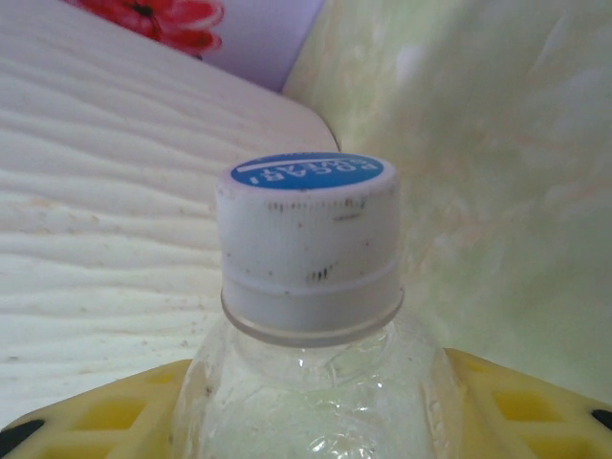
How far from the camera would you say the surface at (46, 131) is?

5.1 inches

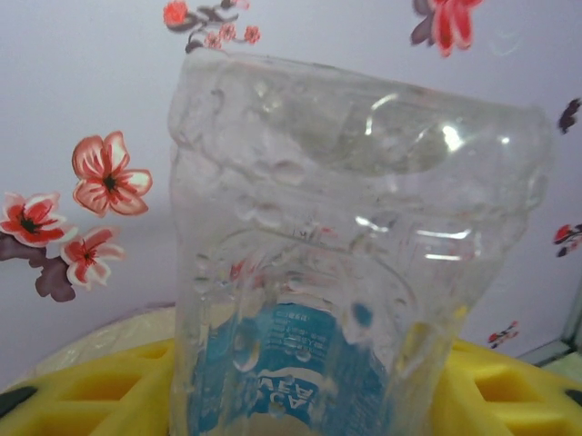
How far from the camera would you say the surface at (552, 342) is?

25.4 inches

